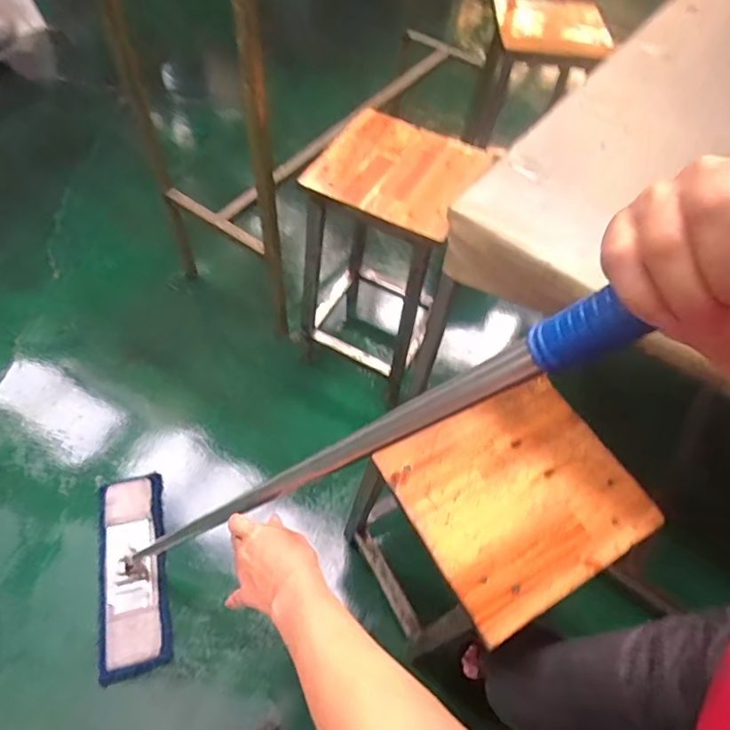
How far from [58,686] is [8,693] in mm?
89

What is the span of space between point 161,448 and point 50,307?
2.082 ft

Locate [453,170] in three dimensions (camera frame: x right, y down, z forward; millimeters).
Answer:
(173, -381, 985)

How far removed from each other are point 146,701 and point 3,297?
4.000ft

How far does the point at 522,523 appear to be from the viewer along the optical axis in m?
0.647

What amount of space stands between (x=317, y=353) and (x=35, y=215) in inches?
39.57

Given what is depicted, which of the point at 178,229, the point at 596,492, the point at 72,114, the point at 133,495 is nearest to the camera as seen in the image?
the point at 596,492

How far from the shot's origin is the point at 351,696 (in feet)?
0.986

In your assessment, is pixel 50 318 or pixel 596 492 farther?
pixel 50 318

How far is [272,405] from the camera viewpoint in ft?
4.630

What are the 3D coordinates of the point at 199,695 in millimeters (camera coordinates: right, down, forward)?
(-344, 687, 1045)

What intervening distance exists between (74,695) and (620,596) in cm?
112.4

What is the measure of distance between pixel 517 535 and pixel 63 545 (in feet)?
3.334

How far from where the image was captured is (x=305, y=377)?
4.486ft

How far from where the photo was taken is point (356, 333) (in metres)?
1.553

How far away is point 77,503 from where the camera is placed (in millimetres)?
1179

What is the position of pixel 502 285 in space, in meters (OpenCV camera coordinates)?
(0.205, -0.119, 0.753)

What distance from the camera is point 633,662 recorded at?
494mm

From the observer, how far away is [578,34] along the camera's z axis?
1.377 metres

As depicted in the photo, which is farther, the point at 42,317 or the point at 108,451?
the point at 42,317

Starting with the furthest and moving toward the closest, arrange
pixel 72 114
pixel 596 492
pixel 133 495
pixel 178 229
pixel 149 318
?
pixel 72 114 → pixel 149 318 → pixel 178 229 → pixel 133 495 → pixel 596 492

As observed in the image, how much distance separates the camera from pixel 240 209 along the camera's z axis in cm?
127.1

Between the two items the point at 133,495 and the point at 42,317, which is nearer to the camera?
the point at 133,495
